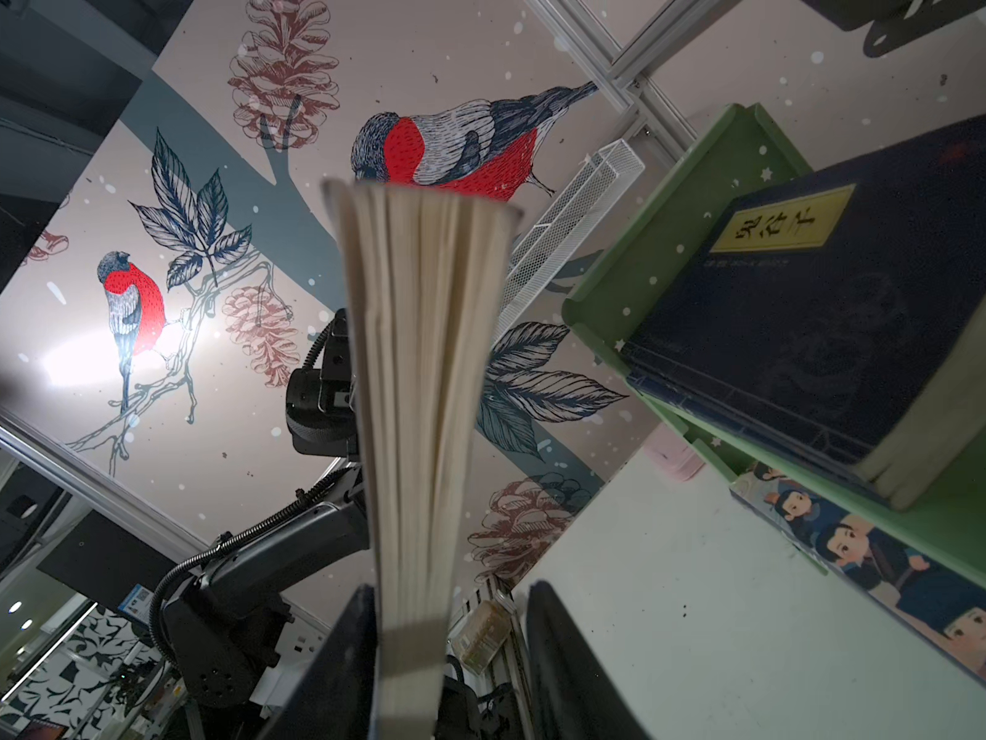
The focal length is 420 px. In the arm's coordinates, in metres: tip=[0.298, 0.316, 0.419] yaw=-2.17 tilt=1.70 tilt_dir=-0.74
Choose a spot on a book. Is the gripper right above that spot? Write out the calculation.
Book: at (843, 325)
Going straight down, the gripper lands: below the image
Offset right in the image ≈ 0.146 m
Offset up in the image ≈ 0.093 m
Image right, in the arm's axes = (cos(yaw), sin(yaw)) = (cos(-2.17), sin(-2.17)) = (-0.564, -0.826)
Image up, in the arm's axes = (-sin(yaw), cos(yaw)) = (0.826, -0.564)
Move = offset right · image right + offset up · image up = 0.146 · (-0.564, -0.826) + 0.093 · (0.826, -0.564) = (-0.006, -0.173) m
Goal = tip + move = (0.298, 0.316) + (-0.006, -0.173) = (0.292, 0.143) m
Length of the move = √((-0.006)² + (-0.173)²) = 0.173 m
Lined up (within 0.02 m)? 0.173 ≥ 0.02, so no
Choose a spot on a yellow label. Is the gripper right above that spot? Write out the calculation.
Yellow label: at (794, 224)
Going straight down, the gripper lands: below the image
Offset right in the image ≈ 0.192 m
Offset up in the image ≈ 0.162 m
Image right, in the arm's axes = (cos(yaw), sin(yaw)) = (cos(-2.17), sin(-2.17)) = (-0.564, -0.826)
Image up, in the arm's axes = (-sin(yaw), cos(yaw)) = (0.826, -0.564)
Move = offset right · image right + offset up · image up = 0.192 · (-0.564, -0.826) + 0.162 · (0.826, -0.564) = (0.026, -0.250) m
Goal = tip + move = (0.298, 0.316) + (0.026, -0.250) = (0.324, 0.066) m
Length of the move = √(0.026² + (-0.250)²) = 0.251 m
Lined up (within 0.02 m)? 0.251 ≥ 0.02, so no
